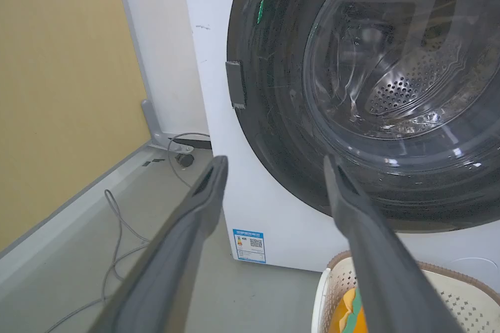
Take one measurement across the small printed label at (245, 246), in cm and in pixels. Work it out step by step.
True size ≈ 7.0 cm
Opposite edges: (235, 247), (264, 245)
Size in pixels = √((264 − 235)² + (247 − 245)²) = 29 px
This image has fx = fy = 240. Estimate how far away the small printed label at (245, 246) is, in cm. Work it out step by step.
Distance from the camera = focal length × true size ÷ size in pixels = 240 × 7.0 ÷ 29 = 57.9 cm
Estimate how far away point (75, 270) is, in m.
0.63
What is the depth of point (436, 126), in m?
0.38
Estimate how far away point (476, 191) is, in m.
0.35
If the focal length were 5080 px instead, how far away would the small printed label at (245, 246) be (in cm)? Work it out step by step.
Distance from the camera = focal length × true size ÷ size in pixels = 5080 × 7.0 ÷ 29 = 1226.2 cm
